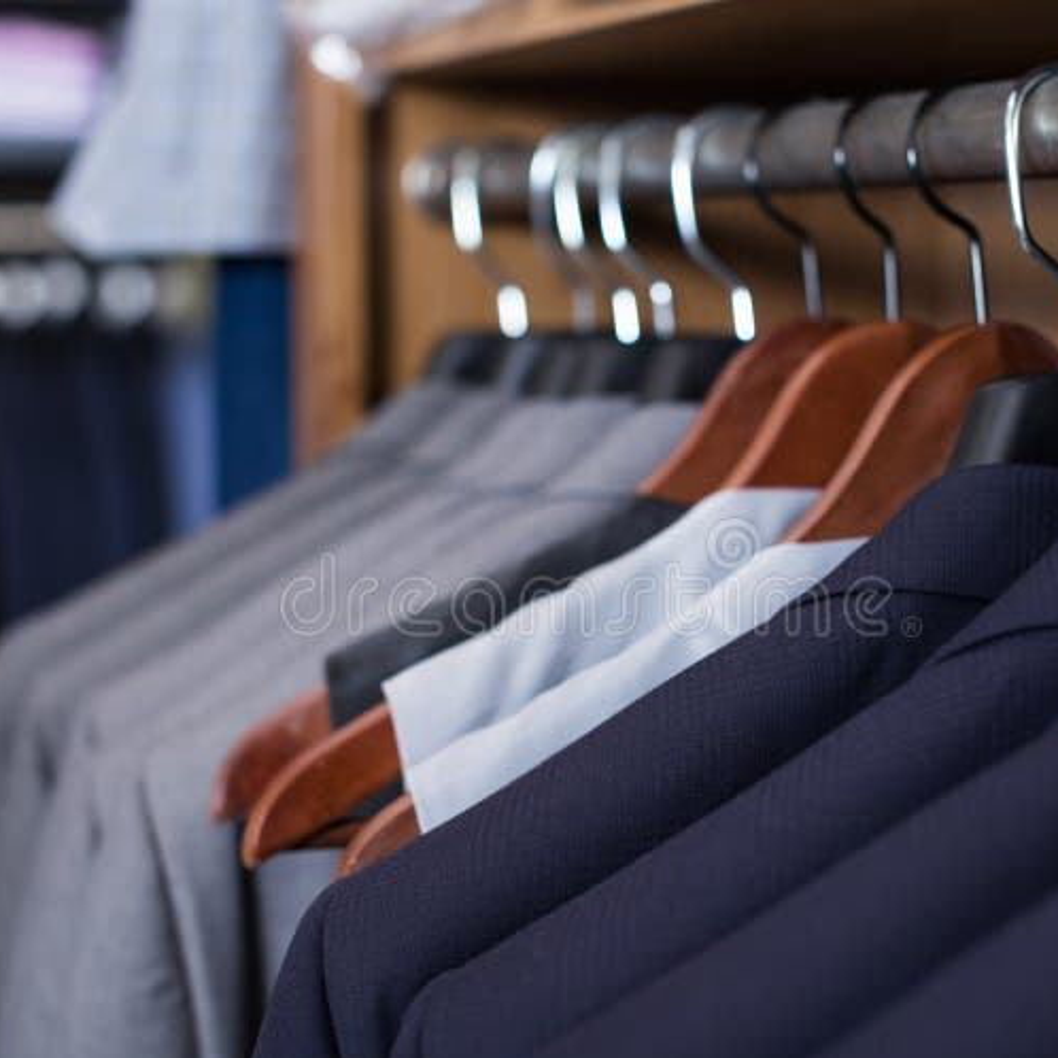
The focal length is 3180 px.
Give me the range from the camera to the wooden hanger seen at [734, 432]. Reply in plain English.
It's about 1.133 m away.
